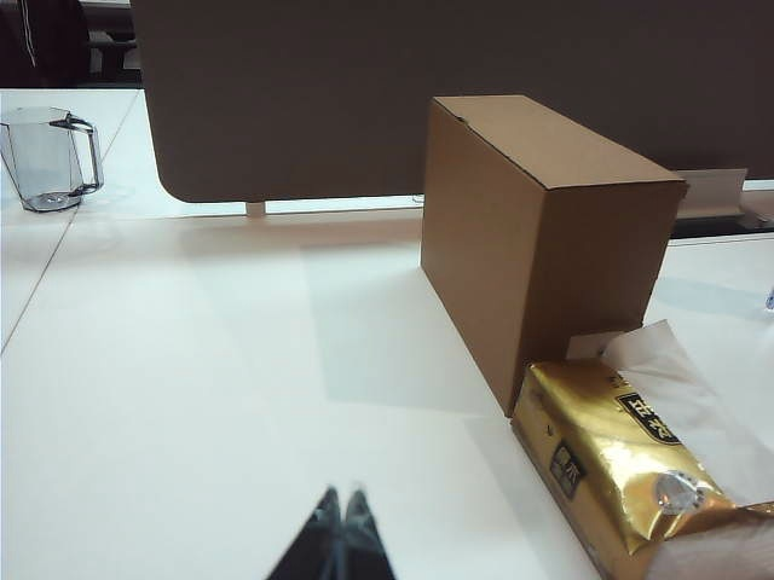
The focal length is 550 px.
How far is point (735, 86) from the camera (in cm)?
71.3
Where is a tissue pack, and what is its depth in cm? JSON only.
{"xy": [635, 496], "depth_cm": 27.1}
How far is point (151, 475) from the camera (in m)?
0.331
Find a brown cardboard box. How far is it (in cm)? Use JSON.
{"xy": [549, 220], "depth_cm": 31.5}
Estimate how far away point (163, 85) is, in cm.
55.8
